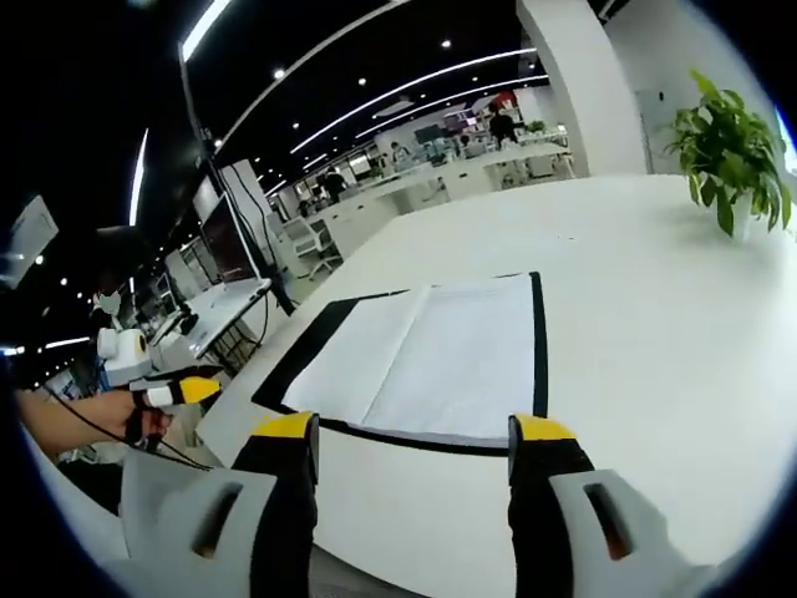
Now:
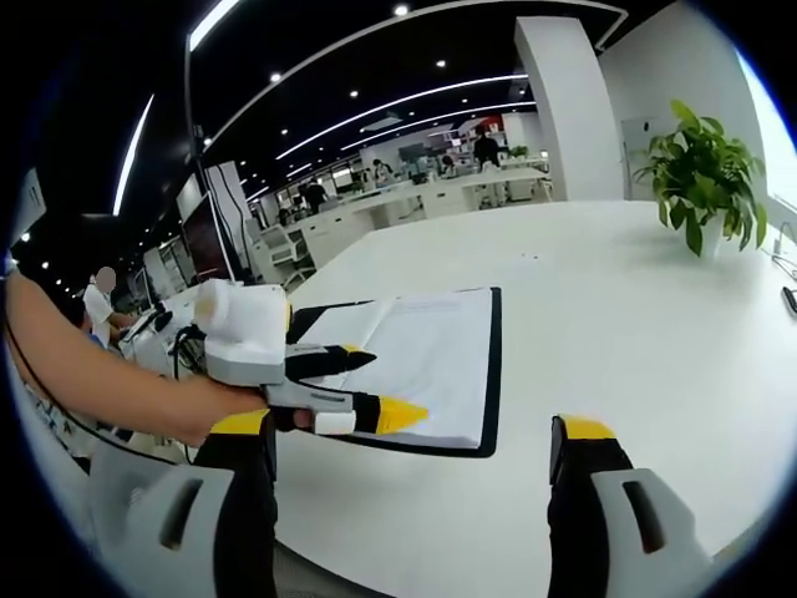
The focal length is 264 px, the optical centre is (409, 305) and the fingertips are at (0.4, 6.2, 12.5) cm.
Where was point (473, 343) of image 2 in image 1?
[516, 332]
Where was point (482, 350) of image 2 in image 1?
[526, 340]
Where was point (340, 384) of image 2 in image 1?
[381, 381]
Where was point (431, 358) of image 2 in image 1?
[475, 350]
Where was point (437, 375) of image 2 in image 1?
[484, 368]
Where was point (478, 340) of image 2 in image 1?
[521, 330]
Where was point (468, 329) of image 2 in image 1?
[510, 318]
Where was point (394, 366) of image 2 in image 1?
[437, 361]
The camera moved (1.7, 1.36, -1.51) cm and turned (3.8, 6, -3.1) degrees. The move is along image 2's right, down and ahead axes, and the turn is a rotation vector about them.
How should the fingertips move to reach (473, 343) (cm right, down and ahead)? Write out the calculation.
Match in image 1: (516, 332)
Lens distortion: too large to triangulate
Estimated depth ≈ 34.0 cm
Right of the camera ≈ 8.6 cm
Down from the camera ≈ 5.1 cm
Offset = (right, down, depth) - fingertips = (8.6, 5.1, 34.0) - (0.4, 6.2, 12.5) = (8.2, -1.1, 21.5) cm
Would the fingertips close on that exact spot? no
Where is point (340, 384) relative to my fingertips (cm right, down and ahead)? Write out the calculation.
Match in image 1: (381, 381)
Lens distortion: too large to triangulate
Estimated depth ≈ 33.9 cm
Right of the camera ≈ -9.3 cm
Down from the camera ≈ 10.8 cm
Offset = (right, down, depth) - fingertips = (-9.3, 10.8, 33.9) - (0.4, 6.2, 12.5) = (-9.7, 4.6, 21.4) cm
Would the fingertips close on that exact spot? no
